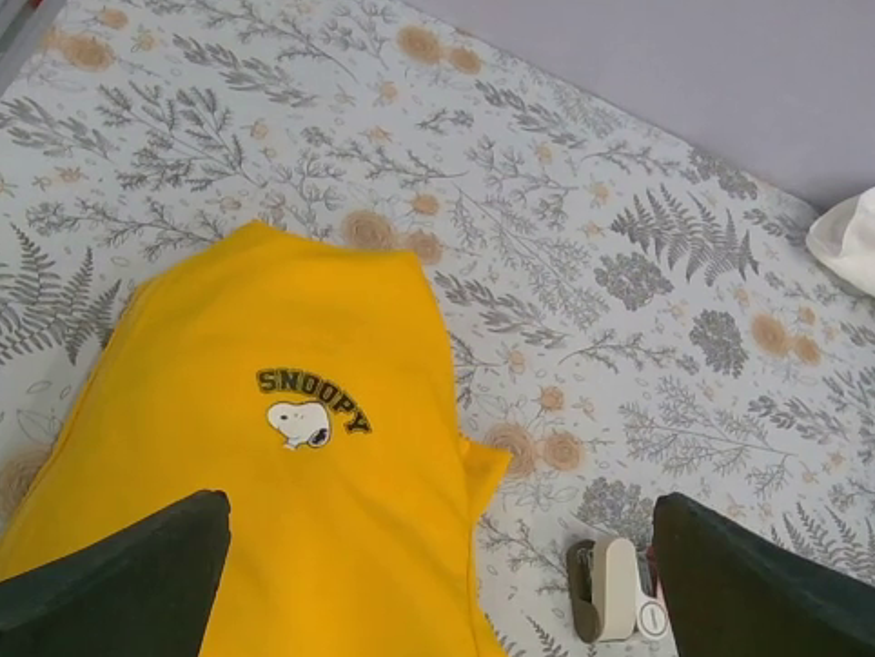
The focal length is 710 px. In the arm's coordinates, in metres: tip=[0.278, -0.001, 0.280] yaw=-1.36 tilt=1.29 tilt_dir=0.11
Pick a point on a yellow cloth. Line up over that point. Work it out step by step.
Yellow cloth: pixel (307, 514)
Spot straight below the gripper: (288, 614)
Offset right in the image ≈ 0.004 m
Offset up in the image ≈ 0.047 m
Image right, in the arm's axes = (cos(yaw), sin(yaw)) = (cos(-1.36), sin(-1.36)) = (0.209, -0.978)
Image up, in the arm's axes = (-sin(yaw), cos(yaw)) = (0.978, 0.209)
Move = offset right · image right + offset up · image up = 0.004 · (0.209, -0.978) + 0.047 · (0.978, 0.209) = (0.047, 0.006) m
Target = tip + move = (0.278, -0.001) + (0.047, 0.006) = (0.325, 0.005) m
Length of the move = √(0.047² + 0.006²) = 0.047 m
Lined up before the move (within 0.02 m)? 0.047 ≥ 0.02, so no
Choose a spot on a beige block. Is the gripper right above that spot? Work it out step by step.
Beige block: pixel (614, 585)
Spot straight below the gripper: (288, 614)
Offset right in the image ≈ 0.195 m
Offset up in the image ≈ 0.028 m
Image right, in the arm's axes = (cos(yaw), sin(yaw)) = (cos(-1.36), sin(-1.36)) = (0.209, -0.978)
Image up, in the arm's axes = (-sin(yaw), cos(yaw)) = (0.978, 0.209)
Move = offset right · image right + offset up · image up = 0.195 · (0.209, -0.978) + 0.028 · (0.978, 0.209) = (0.068, -0.185) m
Target = tip + move = (0.278, -0.001) + (0.068, -0.185) = (0.346, -0.186) m
Length of the move = √(0.068² + (-0.185)²) = 0.197 m
Lined up (within 0.02 m)? 0.197 ≥ 0.02, so no
